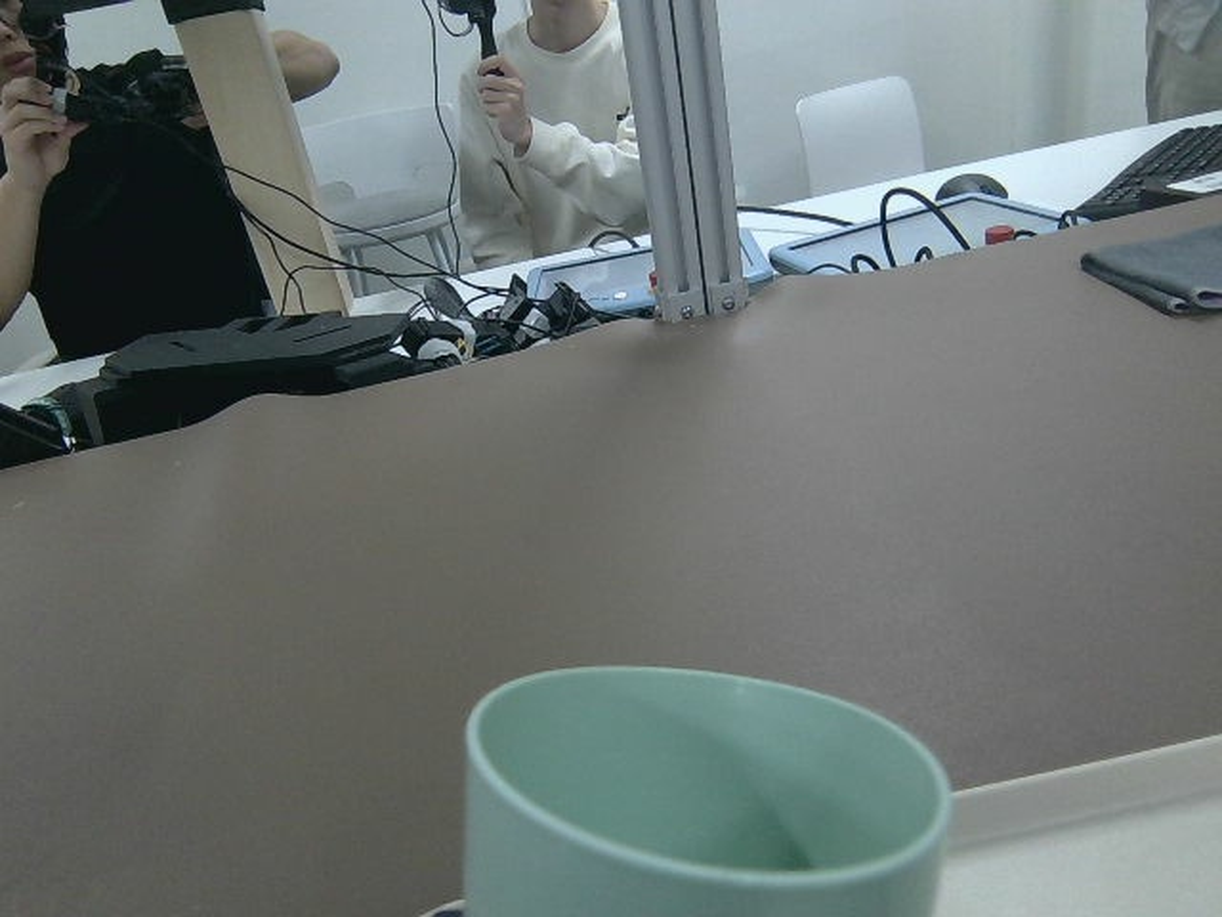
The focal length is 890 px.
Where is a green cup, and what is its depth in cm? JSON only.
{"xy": [634, 791], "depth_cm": 16.7}
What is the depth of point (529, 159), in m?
1.443
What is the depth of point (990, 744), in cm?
28.8
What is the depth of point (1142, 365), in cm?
50.1
